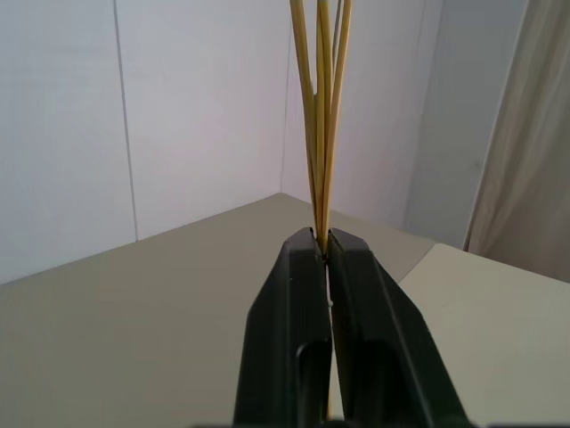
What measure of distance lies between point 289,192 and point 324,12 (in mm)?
885

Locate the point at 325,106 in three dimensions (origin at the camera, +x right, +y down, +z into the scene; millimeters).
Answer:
(10, -26, 85)

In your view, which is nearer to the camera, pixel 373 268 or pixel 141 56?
pixel 373 268

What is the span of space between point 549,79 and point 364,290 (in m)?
1.510

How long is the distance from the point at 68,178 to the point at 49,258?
12.3 centimetres

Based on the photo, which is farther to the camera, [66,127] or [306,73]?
[66,127]

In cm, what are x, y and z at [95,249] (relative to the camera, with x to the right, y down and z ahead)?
(-31.1, 5.5, 57.4)

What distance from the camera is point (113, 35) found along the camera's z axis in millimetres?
503

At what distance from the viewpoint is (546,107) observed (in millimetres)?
1217

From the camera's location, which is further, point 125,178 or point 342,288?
point 125,178

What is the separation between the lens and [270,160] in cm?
86.8

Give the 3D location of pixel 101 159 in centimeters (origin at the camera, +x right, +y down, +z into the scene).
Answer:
(-28.4, -8.7, 54.0)

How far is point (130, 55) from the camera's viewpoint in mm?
532

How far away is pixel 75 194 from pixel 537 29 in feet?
4.869

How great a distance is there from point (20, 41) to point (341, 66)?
0.509 meters

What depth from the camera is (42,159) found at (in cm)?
47.5

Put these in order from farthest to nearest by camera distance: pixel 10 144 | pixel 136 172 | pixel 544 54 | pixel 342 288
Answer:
pixel 544 54, pixel 136 172, pixel 10 144, pixel 342 288

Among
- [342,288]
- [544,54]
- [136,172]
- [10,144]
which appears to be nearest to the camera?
[342,288]

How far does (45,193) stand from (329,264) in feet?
1.759

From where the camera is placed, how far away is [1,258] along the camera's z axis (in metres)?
0.470

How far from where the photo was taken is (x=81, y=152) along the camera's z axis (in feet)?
1.684

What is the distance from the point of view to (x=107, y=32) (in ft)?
1.627

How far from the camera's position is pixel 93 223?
55.7cm
